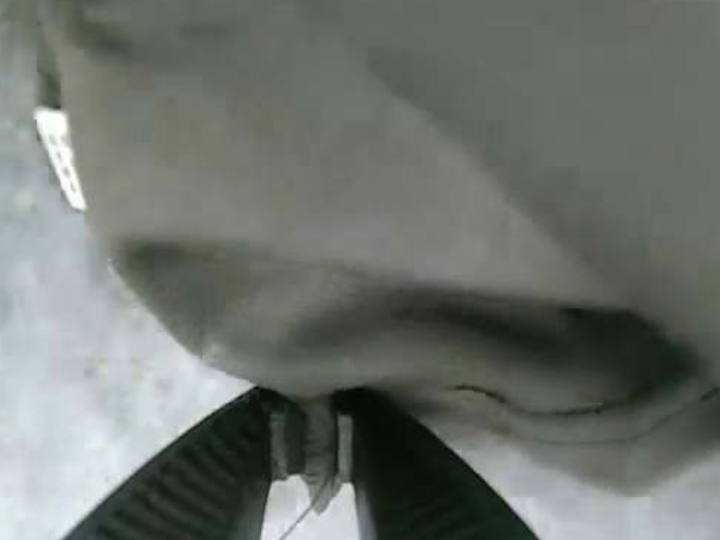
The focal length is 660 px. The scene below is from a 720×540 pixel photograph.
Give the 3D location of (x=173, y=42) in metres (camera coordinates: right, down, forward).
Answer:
(-0.024, -0.030, 0.088)

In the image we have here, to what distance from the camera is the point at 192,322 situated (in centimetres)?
10.5

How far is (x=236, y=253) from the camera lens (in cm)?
10.0

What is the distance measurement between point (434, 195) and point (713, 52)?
0.040 m

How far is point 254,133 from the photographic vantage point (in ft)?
0.303

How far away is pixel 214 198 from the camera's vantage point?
9.4cm

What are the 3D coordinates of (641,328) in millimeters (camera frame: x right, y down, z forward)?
(47, 10, 112)

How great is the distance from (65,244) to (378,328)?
0.170ft

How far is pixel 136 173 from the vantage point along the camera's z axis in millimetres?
92

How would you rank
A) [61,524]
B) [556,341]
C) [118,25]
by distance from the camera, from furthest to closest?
1. [61,524]
2. [556,341]
3. [118,25]

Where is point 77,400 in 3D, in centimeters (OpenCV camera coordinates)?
(-5.1, 2.4, 12.0)

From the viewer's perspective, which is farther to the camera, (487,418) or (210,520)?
(487,418)

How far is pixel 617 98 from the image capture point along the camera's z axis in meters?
0.090

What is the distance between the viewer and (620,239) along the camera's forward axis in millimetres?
98

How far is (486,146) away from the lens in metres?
0.095

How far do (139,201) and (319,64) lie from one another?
0.032m

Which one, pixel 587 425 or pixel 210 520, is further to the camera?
pixel 587 425

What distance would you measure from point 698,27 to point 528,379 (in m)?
0.058

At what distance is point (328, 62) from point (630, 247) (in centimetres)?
5.1

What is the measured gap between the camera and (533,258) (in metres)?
0.101

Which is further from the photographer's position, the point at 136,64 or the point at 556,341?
the point at 556,341

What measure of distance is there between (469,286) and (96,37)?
0.063 metres

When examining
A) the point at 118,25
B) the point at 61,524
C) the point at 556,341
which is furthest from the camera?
the point at 61,524
